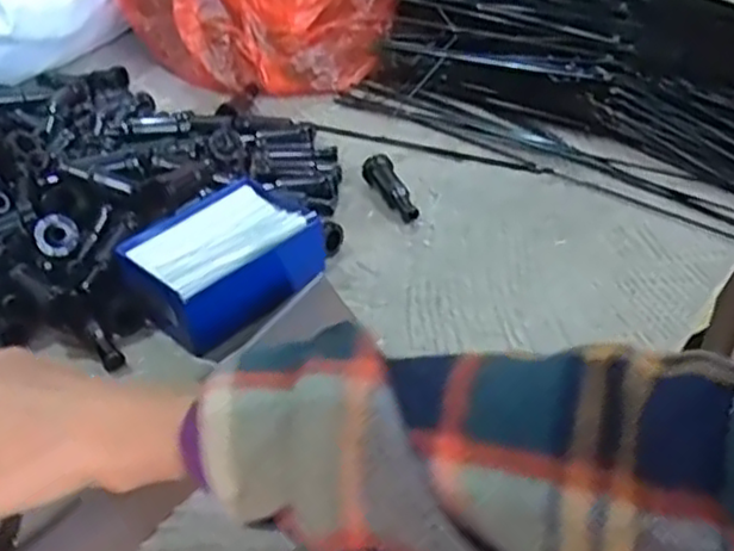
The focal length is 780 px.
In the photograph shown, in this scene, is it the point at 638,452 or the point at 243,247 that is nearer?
the point at 638,452

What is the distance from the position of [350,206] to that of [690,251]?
24.3 cm

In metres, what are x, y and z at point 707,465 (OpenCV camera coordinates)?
(0.109, 0.061, 0.251)

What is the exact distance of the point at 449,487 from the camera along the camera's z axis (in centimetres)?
28.0

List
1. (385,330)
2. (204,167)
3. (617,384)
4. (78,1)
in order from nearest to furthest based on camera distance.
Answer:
(617,384), (385,330), (204,167), (78,1)

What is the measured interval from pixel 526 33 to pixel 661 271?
31.3 cm

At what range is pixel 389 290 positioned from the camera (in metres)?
0.519

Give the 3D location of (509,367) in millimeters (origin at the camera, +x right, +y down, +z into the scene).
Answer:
(54, 35, 297)

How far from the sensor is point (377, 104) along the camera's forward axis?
724 mm

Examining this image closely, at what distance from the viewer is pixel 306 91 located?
0.742 meters

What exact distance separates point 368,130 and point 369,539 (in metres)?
0.478

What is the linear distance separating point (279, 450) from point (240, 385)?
0.030 metres

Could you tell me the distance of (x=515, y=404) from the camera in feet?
0.936

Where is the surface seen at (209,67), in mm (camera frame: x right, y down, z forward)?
(-151, -199, 752)

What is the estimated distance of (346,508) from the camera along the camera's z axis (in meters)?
0.291

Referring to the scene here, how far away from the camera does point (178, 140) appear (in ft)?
2.025

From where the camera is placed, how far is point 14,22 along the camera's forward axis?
699 millimetres

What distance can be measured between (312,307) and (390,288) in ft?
0.242

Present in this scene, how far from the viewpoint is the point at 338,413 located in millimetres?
289

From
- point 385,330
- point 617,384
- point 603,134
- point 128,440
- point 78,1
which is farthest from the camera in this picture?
point 78,1

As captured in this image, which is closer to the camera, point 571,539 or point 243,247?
point 571,539

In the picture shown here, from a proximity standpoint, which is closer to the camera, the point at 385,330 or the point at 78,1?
the point at 385,330

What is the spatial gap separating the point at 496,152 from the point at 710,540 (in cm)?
45.4
